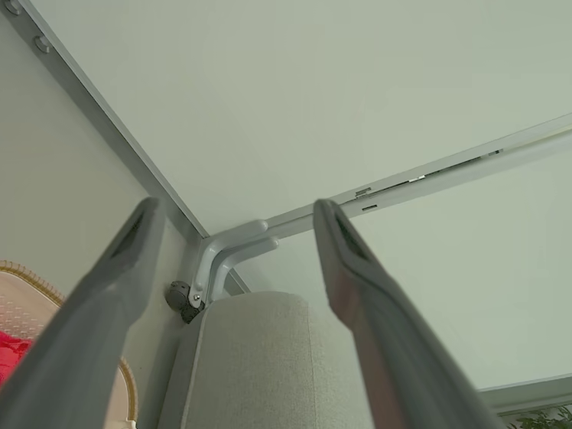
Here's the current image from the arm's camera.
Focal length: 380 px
how much farther is the spot at pixel column 503, row 209 compared to the spot at pixel column 261, row 82
Roughly 21.5 cm

What distance separates the spot at pixel column 547, row 393 from the camera?
Roughly 404.3 cm

Please give distance of the spot at pixel column 503, row 209 from the spot at pixel column 547, row 393.
Roughly 411.6 cm

Which one's nearer, the spot at pixel column 456, row 339 or the spot at pixel column 445, row 51?
The spot at pixel column 445, row 51

Estimate depth: the spot at pixel column 102, row 299.
Roughly 6.9 cm

